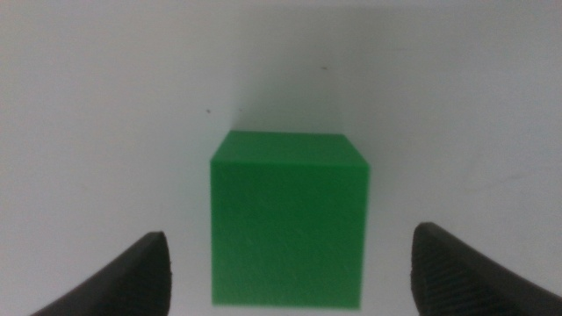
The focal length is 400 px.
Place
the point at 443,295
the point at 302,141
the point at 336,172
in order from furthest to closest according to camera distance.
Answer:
the point at 302,141, the point at 336,172, the point at 443,295

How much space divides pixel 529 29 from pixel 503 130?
4.1 centimetres

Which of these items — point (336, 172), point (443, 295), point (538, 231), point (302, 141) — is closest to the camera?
point (443, 295)

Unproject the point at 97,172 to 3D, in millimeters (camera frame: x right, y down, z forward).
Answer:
(-80, 5, 171)

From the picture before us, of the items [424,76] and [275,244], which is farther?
[424,76]

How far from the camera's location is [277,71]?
6.34 inches

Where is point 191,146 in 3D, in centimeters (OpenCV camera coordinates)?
(-4.0, -0.6, 16.9)

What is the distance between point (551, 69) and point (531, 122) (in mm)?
22

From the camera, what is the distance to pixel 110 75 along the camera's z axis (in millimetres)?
162

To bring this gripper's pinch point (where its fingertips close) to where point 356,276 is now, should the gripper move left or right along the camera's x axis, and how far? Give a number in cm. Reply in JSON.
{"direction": "right", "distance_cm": 2.0}

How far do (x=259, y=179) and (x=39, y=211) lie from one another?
114mm

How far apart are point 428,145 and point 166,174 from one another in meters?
0.113

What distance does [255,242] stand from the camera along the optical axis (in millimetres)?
128

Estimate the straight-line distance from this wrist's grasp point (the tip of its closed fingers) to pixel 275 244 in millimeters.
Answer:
12

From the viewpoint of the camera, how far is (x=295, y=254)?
12.9 cm

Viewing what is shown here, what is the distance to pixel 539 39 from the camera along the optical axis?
0.160m

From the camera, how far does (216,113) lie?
16.5 cm

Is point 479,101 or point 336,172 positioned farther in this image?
point 479,101

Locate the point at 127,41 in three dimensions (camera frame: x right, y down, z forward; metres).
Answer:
(-0.063, -0.048, 0.160)

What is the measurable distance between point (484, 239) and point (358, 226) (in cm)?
8.5

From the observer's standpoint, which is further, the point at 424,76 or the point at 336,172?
the point at 424,76

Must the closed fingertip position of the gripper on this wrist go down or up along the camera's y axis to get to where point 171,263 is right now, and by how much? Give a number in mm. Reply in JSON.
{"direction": "down", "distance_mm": 19}

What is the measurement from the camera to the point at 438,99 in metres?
0.165

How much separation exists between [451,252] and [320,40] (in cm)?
9.8

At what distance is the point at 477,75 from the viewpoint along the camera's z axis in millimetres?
163

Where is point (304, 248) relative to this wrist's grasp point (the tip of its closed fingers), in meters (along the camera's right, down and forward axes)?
(0.002, 0.000, 0.010)

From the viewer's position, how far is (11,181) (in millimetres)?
171
